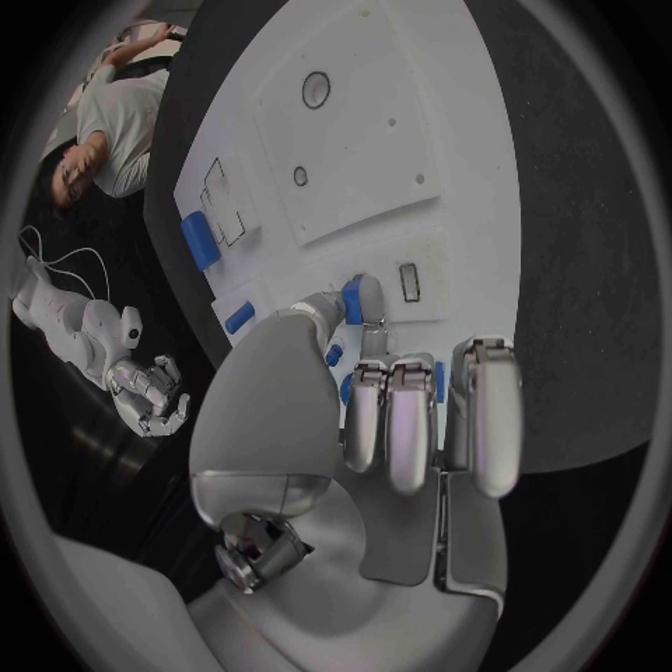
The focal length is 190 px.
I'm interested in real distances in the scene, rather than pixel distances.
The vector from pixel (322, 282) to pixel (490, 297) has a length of 13.2 centimetres.
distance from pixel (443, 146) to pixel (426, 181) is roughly 2.1 centimetres
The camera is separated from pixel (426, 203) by 10.0 centimetres.
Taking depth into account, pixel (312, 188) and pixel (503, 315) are 15.4 centimetres apart.
